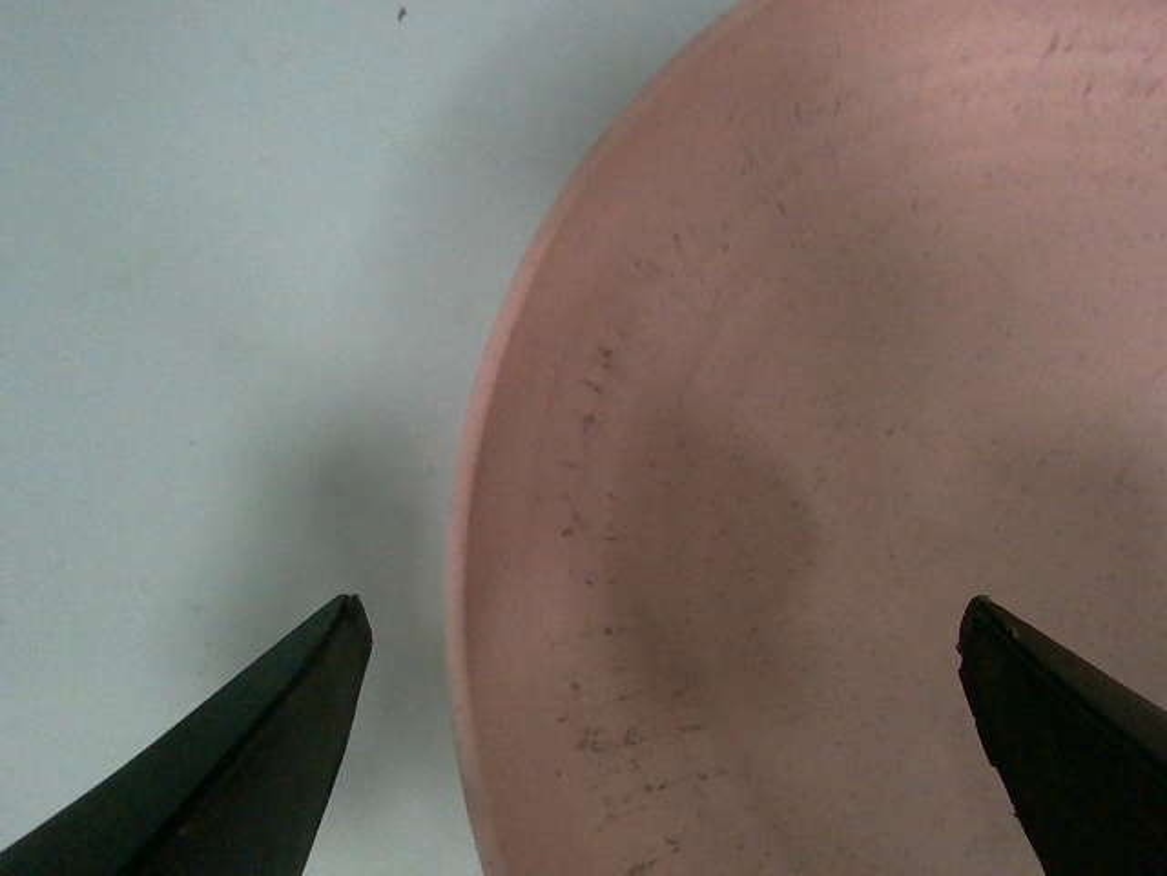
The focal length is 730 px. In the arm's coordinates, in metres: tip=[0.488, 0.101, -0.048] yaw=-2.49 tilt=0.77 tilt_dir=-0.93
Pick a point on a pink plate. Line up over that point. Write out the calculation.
Pink plate: at (825, 378)
Spot straight below the gripper: (634, 606)
Error right in the picture ≈ 0.036 m
Error up in the picture ≈ 0.042 m
Picture right, in the arm's axes = (cos(yaw), sin(yaw)) = (cos(-2.49), sin(-2.49)) = (-0.795, -0.606)
Picture up, in the arm's axes = (-sin(yaw), cos(yaw)) = (0.606, -0.795)
Move = error right · picture right + error up · picture up = 0.036 · (-0.795, -0.606) + 0.042 · (0.606, -0.795) = (-0.003, -0.055) m
Goal = tip + move = (0.488, 0.101) + (-0.003, -0.055) = (0.485, 0.046) m
Length of the move = √((-0.003)² + (-0.055)²) = 0.055 m
Lined up to begin with (within 0.02 m)? 0.055 ≥ 0.02, so no
